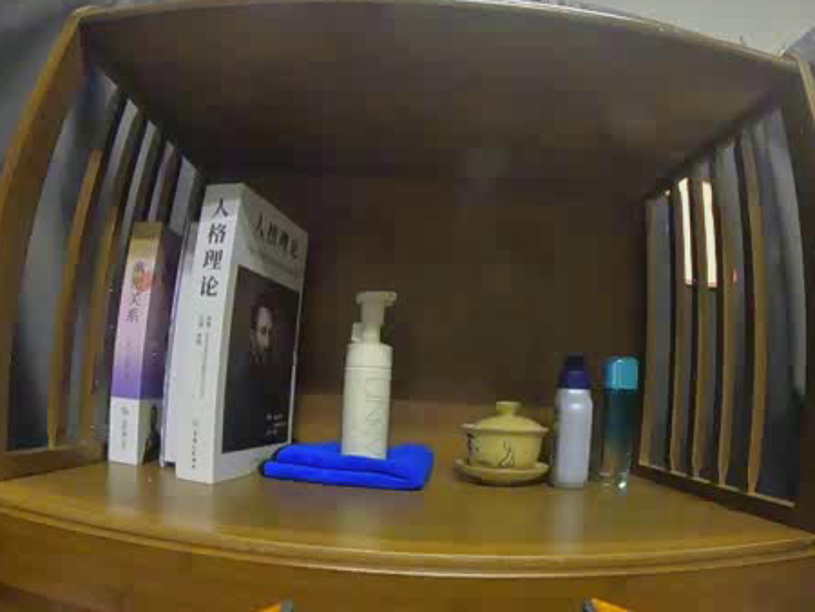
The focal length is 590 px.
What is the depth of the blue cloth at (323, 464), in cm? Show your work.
Actual span ≈ 14.4 cm
Edges: (263, 463), (431, 467)
Apparent span = sqrt((431 - 263)^2 + (467 - 463)^2) = 168 px
Depth = focal length * actual span / apparent span = 590 * 14.4 / 168 = 50.6 cm
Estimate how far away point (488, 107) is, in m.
0.470
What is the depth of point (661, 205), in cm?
63.4
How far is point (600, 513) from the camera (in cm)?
41.2
